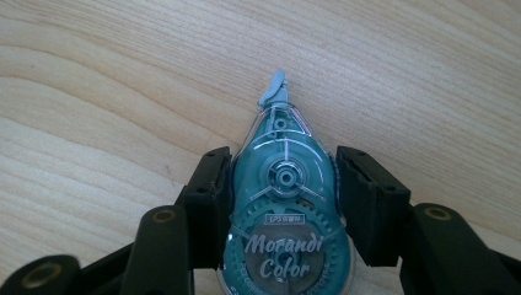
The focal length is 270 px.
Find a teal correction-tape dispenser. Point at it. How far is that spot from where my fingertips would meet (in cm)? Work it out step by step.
Where the fingertips would meet: pixel (281, 162), depth ≈ 11.2 cm
Teal correction-tape dispenser: pixel (283, 208), depth ≈ 7.9 cm
Forward = object depth − fingertip depth = 7.9 − 11.2 = -3.3 cm
Right of the fingertips ≈ -0.2 cm
Down from the fingertips ≈ 1.1 cm
Distance = √(forward² + right² + down²) = √((-3.3)² + (-0.2)² + 1.1²) = 3.5 cm
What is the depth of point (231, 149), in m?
0.11
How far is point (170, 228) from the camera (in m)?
0.06
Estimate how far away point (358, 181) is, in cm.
7.5
